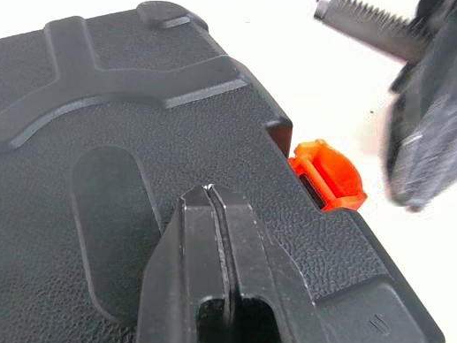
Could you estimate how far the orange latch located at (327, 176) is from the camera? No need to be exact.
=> About 11 centimeters
